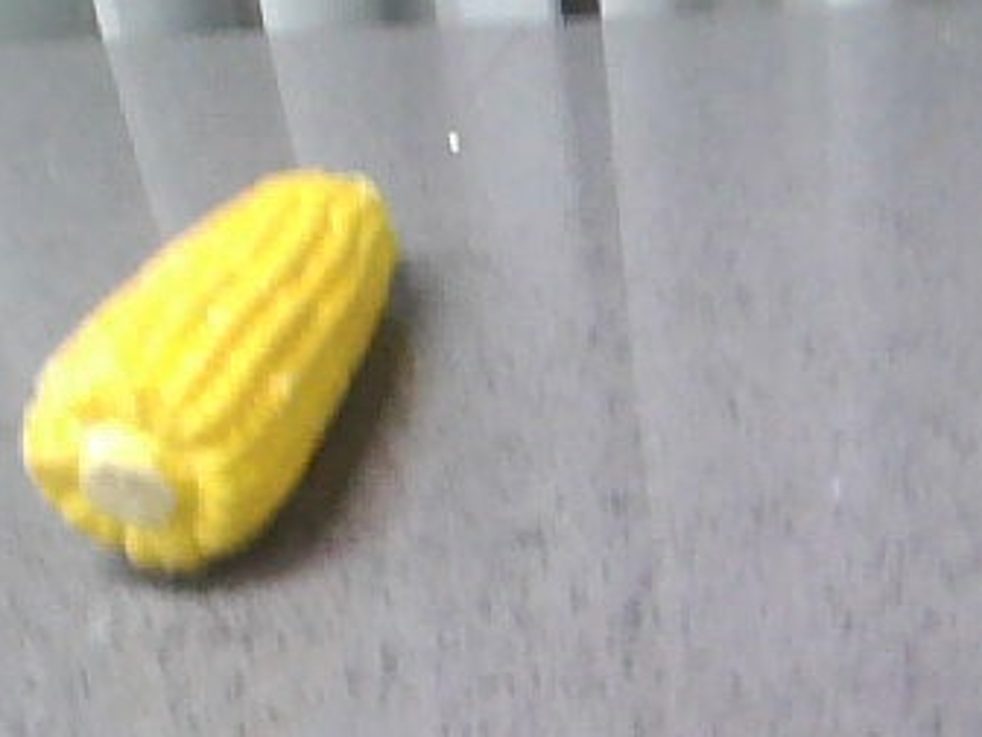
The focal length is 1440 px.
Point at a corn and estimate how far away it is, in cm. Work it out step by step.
Location: (182, 410)
Edges: (123, 284), (324, 425)
Apparent size = √((324 - 123)² + (425 - 284)²) = 246 px
True size ≈ 5.1 cm
Depth = focal length × true size / apparent size = 1440 × 5.1 / 246 = 29.9 cm
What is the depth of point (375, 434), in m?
0.347
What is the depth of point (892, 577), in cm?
28.1
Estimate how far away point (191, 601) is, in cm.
28.8
